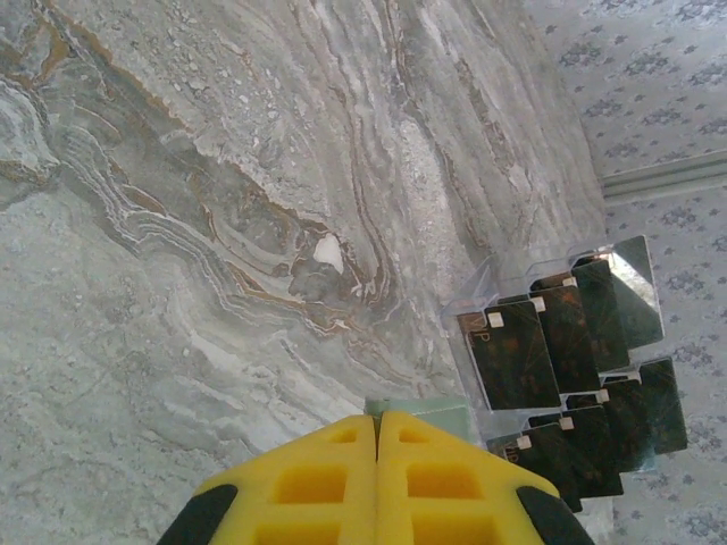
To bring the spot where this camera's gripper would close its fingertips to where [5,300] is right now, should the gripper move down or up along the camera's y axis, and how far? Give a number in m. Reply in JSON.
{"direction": "up", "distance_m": 0.027}

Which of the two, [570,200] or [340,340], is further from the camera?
[570,200]

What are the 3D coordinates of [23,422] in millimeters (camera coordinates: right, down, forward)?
(-99, 43, 127)

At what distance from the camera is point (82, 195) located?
0.473ft

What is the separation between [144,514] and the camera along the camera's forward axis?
0.149m

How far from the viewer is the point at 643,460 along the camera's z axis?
0.339m

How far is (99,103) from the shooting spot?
0.496 feet

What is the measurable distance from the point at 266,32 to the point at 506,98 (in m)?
0.303

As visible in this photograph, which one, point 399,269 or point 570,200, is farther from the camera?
point 570,200

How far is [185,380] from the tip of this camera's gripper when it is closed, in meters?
0.100

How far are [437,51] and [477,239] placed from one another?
149 mm

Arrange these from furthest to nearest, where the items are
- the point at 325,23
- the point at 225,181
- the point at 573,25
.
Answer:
the point at 573,25 → the point at 325,23 → the point at 225,181

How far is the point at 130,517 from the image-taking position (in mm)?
145

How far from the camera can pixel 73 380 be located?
0.450 ft

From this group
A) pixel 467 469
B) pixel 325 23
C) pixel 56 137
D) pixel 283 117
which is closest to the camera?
pixel 467 469

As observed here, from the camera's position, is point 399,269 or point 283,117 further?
point 399,269

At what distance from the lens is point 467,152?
363 mm

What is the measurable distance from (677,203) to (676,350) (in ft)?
0.813

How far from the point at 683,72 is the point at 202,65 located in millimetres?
644

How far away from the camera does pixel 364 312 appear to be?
9.68 inches

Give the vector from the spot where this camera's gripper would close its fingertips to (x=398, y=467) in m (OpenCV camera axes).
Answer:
(0.003, -0.006, -0.025)

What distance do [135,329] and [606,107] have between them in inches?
27.73

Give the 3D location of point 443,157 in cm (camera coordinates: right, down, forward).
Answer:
(5.5, -8.6, 33.2)

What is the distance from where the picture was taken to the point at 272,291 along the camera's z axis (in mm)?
199

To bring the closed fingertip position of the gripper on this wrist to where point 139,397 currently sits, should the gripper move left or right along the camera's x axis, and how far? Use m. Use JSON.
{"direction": "left", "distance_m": 0.080}

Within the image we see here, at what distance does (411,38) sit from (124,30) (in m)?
0.211

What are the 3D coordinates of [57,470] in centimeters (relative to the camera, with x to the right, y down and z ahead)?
(-9.3, 5.9, 13.2)
